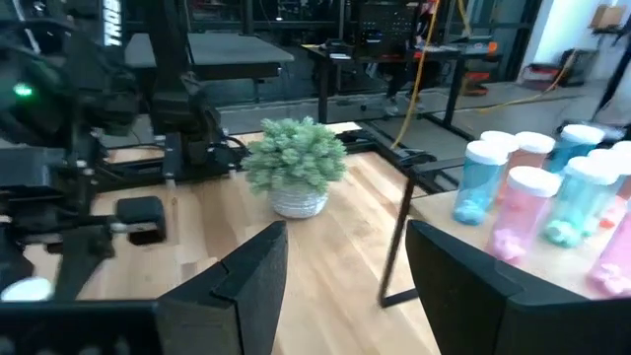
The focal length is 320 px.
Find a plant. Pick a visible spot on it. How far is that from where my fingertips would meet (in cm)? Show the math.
Where the fingertips would meet: at (353, 232), depth ≈ 10.9 cm
Plant: at (294, 161), depth ≈ 41.9 cm
Forward = object depth - fingertip depth = 41.9 - 10.9 = 31.0 cm
Right of the fingertips ≈ -4.7 cm
Down from the fingertips ≈ -4.0 cm
Distance = √(forward² + right² + down²) = √(31.0² + (-4.7)² + (-4.0)²) = 31.6 cm
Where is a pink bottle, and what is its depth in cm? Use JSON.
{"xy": [533, 182], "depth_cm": 18.5}
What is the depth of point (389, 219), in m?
0.499
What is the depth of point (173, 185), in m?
0.552
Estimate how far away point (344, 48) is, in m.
2.409
